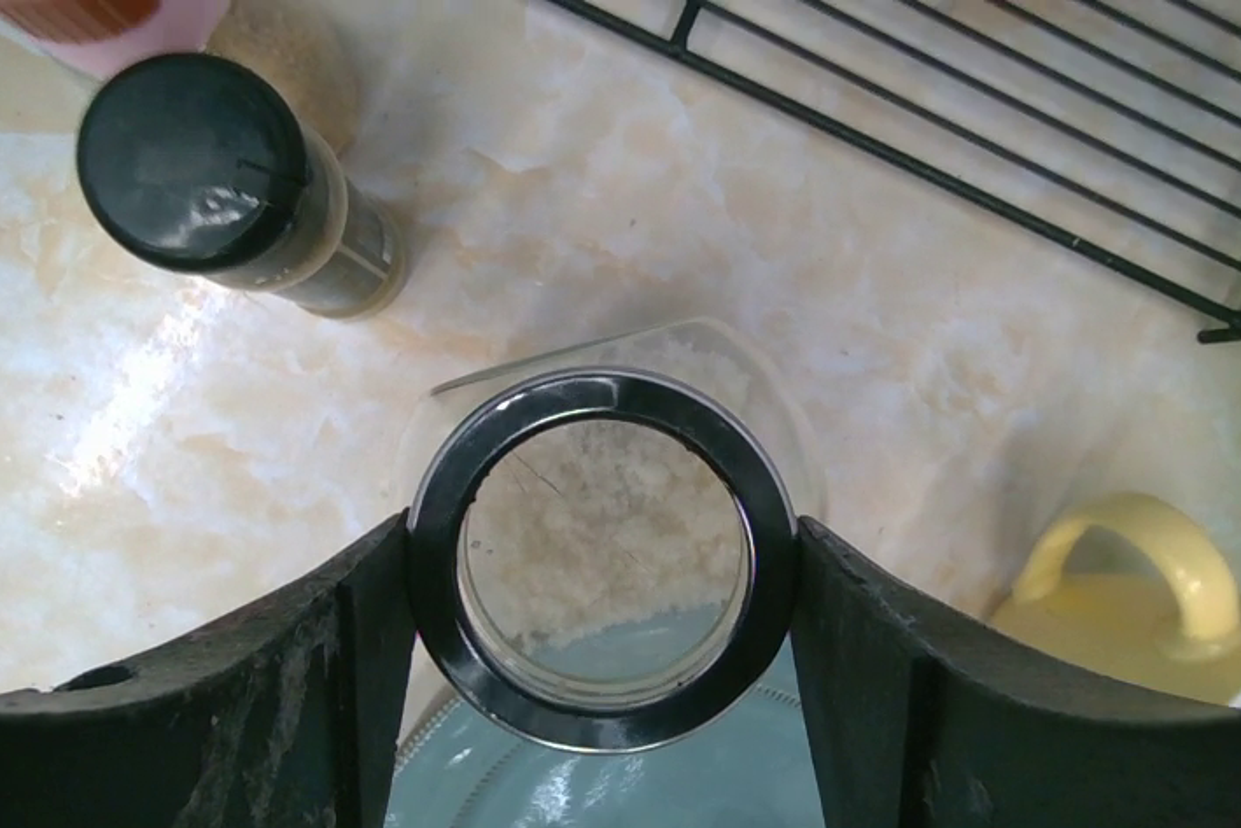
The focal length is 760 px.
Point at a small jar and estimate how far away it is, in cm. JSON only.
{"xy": [221, 196], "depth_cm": 13.7}
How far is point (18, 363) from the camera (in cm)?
23.5
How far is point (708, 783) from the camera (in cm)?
25.1
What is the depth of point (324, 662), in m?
0.094
